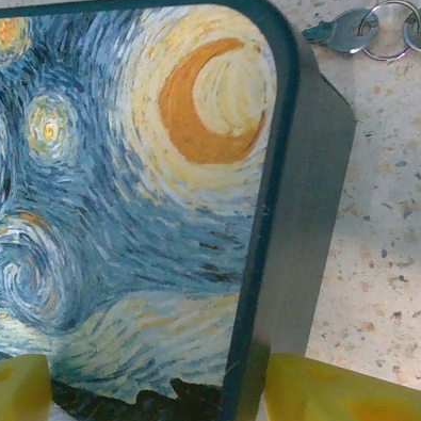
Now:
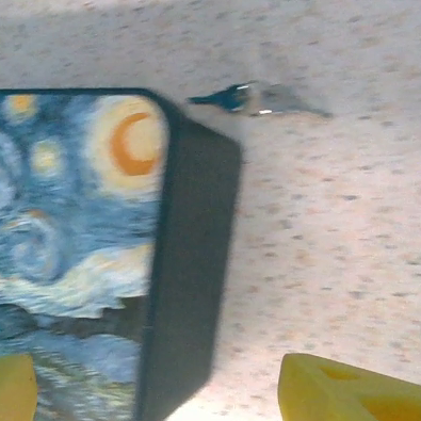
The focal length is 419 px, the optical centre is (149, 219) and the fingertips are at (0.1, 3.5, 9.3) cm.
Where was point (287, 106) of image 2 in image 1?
out of view
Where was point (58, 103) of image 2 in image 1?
[66, 29]
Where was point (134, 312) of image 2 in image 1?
[197, 411]
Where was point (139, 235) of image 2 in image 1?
[214, 276]
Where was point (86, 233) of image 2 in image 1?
[116, 262]
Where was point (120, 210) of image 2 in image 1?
[179, 227]
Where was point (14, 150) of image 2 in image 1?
out of view
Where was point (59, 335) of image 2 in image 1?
[71, 415]
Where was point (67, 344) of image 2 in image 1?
out of view
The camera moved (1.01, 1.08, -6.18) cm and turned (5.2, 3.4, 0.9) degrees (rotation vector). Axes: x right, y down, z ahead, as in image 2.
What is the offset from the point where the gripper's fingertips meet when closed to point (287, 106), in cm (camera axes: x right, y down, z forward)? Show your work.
Same point in image 1: out of view, so can't triangulate
Estimated depth ≈ 18.1 cm
Right of the camera = (x - centre x) × depth / focal length = (287 - 149) × 18.1 / 419 = 6.0 cm
Down from the camera = (y - centre y) × depth / focal length = (106 - 219) × 18.1 / 419 = -4.9 cm
Offset = (right, down, depth) - fingertips = (6.0, -4.9, 18.1) - (0.1, 3.5, 9.3) = (5.9, -8.4, 8.8) cm
Would closing now pinch that exact spot? no
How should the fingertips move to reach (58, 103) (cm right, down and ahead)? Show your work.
Same point in image 1: (66, 29)
Lens distortion: small
Without the rotation = (66, 29) rotated by (-5.2, -3.4, -0.9) degrees = (41, 72)
Disparity in y = 72 - 103 = -31 px
Pixels from centre = 72 - 219 = -147 px
Depth = (focal length × move down - pixels from centre × move ahead) / disparity = (419 × 1.08 - (-147) × (-6.18)) / (-31) = (452.52 - 908.46) / (-31) = -455.94 / (-31) = 14.7 cm
Right of the camera = (x - centre x) × depth / focal length = (58 - 149) × 14.7 / 419 = -3.2 cm
Down from the camera = (y - centre y) × depth / focal length = (103 - 219) × 14.7 / 419 = -4.1 cm
Offset = (right, down, depth) - fingertips = (-3.2, -4.1, 14.7) - (0.1, 3.5, 9.3) = (-3.3, -7.6, 5.4) cm
Would closing now pinch that exact spot? no
